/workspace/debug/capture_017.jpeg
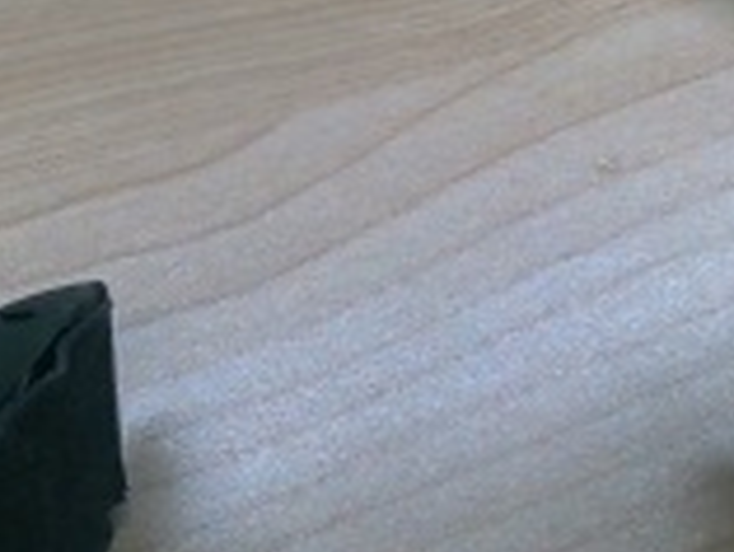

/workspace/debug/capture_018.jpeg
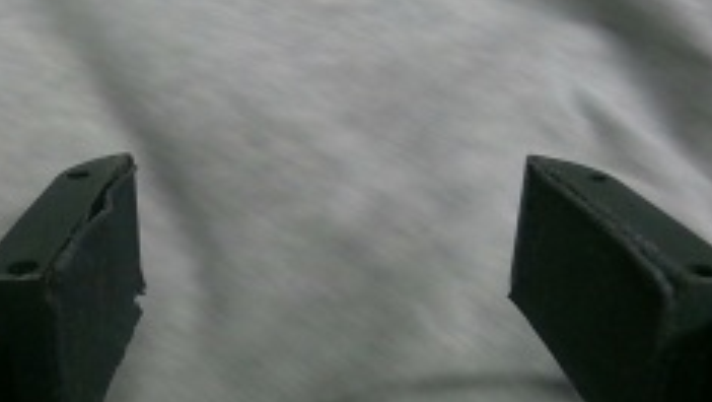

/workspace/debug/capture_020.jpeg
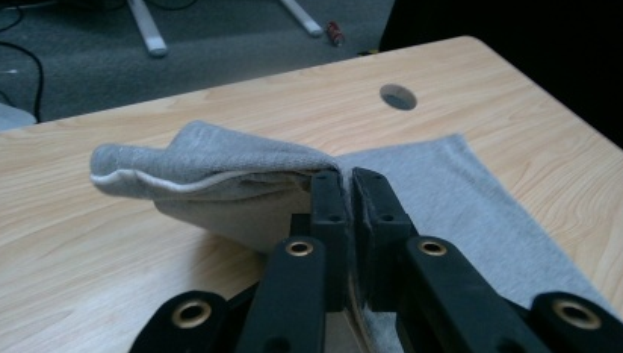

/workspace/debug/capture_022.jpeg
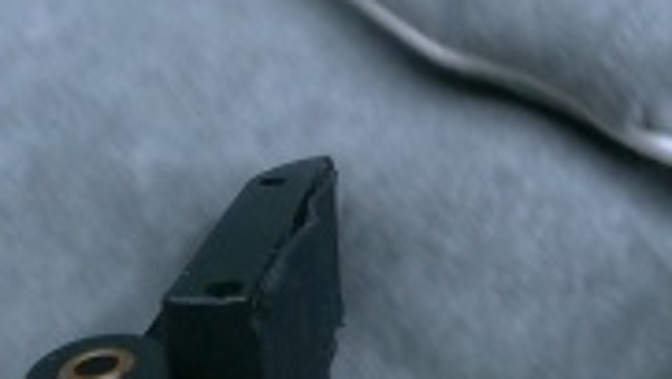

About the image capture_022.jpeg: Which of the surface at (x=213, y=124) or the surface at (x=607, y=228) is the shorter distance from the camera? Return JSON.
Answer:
{"answer": "surface at (x=607, y=228)"}
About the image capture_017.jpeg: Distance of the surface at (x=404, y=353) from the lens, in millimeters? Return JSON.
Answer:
{"answer_mm": 114}
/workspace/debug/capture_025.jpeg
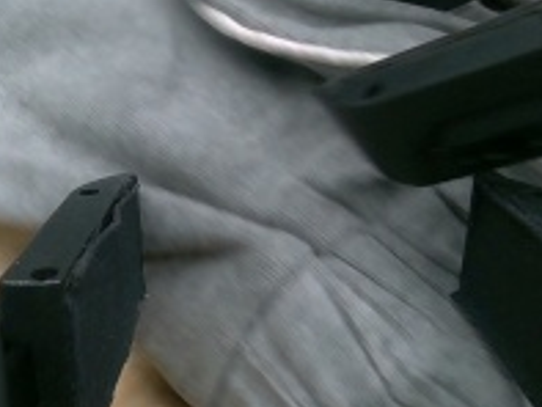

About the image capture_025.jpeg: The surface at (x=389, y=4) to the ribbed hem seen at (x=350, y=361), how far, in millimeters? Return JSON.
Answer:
{"answer_mm": 63}
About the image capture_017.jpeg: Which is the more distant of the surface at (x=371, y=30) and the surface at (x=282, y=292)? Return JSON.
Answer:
{"answer": "surface at (x=371, y=30)"}
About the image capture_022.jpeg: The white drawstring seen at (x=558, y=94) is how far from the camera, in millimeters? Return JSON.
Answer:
{"answer_mm": 141}
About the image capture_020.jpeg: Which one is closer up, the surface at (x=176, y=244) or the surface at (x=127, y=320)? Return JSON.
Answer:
{"answer": "surface at (x=127, y=320)"}
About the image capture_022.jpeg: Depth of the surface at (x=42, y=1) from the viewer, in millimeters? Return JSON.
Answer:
{"answer_mm": 165}
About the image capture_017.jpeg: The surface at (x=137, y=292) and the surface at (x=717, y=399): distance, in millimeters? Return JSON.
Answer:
{"answer_mm": 66}
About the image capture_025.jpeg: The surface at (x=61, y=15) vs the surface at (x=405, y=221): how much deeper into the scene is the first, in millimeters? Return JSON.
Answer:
{"answer_mm": 25}
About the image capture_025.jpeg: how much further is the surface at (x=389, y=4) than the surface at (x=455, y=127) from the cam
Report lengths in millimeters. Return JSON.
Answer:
{"answer_mm": 28}
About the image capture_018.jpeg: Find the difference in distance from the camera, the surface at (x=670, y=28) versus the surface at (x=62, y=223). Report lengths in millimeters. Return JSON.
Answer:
{"answer_mm": 131}
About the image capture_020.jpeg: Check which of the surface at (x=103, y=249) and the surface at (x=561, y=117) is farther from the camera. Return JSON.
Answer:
{"answer": "surface at (x=561, y=117)"}
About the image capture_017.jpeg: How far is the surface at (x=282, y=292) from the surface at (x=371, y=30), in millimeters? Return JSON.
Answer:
{"answer_mm": 42}
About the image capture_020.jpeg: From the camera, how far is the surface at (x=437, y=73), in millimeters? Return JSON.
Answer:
{"answer_mm": 466}
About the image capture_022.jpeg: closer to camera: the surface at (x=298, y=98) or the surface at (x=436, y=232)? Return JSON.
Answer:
{"answer": "surface at (x=436, y=232)"}
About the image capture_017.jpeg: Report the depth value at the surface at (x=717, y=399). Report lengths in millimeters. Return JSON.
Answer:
{"answer_mm": 111}
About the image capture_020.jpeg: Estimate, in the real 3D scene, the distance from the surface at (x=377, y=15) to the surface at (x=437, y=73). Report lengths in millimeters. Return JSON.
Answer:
{"answer_mm": 1636}
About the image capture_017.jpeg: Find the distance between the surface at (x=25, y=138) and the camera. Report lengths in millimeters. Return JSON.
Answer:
{"answer_mm": 129}
